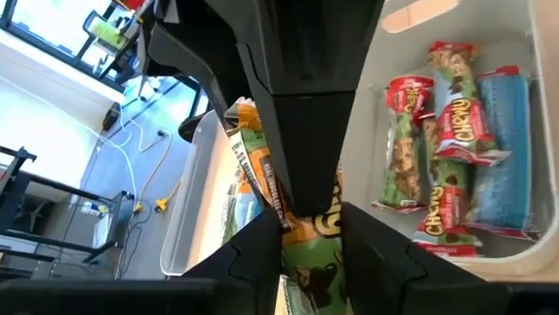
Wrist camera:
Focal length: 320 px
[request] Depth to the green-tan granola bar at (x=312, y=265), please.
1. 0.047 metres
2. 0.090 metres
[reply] 2. 0.090 metres
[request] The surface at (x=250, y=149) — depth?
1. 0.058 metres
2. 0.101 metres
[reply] 2. 0.101 metres
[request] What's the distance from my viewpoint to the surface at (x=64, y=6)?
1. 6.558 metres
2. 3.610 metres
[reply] 2. 3.610 metres
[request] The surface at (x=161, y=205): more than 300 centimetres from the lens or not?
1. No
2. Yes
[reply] 1. No
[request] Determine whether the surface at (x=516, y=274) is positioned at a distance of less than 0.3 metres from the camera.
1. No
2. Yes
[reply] 2. Yes
